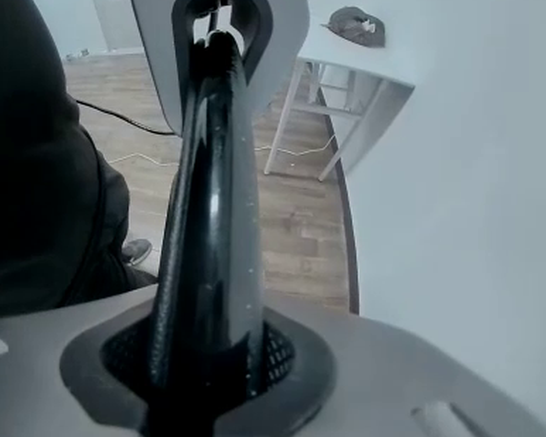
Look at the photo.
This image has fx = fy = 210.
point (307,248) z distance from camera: 48.8 inches
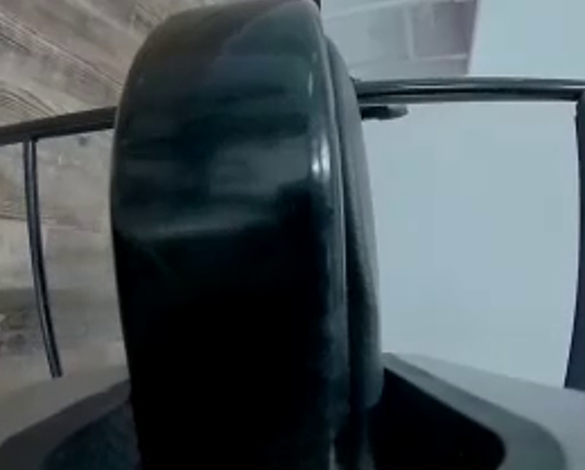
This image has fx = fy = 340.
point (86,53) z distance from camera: 20.1 inches
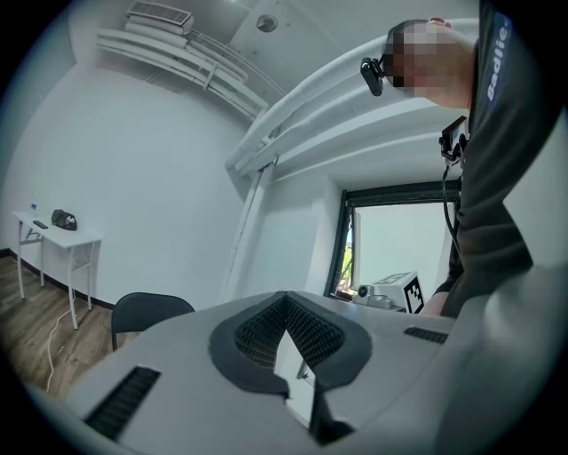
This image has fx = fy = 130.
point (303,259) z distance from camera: 37.1 inches
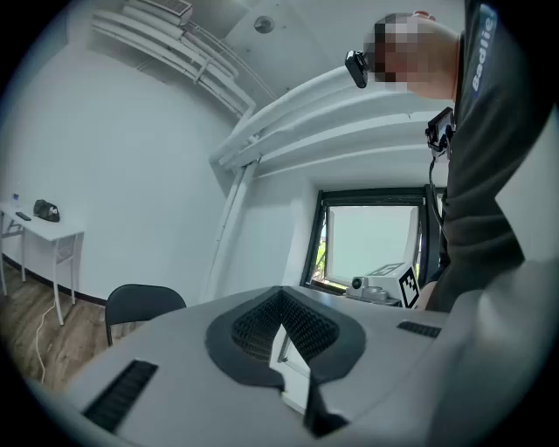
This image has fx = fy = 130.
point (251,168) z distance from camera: 56.3 inches
